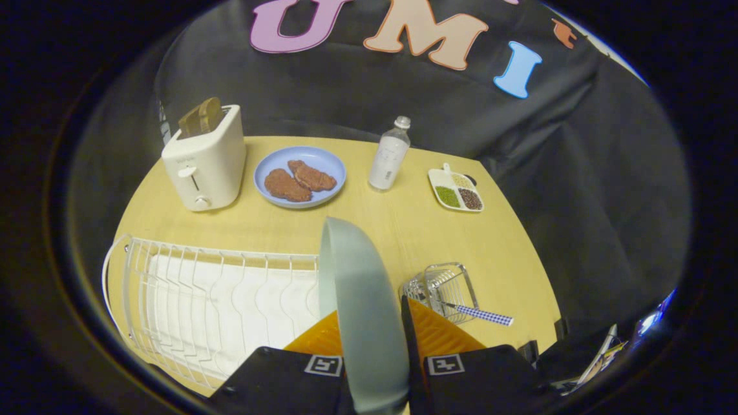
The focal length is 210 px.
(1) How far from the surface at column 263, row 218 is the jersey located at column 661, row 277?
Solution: I'd need a view that shows the jersey, and this one doesn't.
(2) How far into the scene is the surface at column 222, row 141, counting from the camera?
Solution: 10.9 inches
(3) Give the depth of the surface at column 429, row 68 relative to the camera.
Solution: 19.6 inches
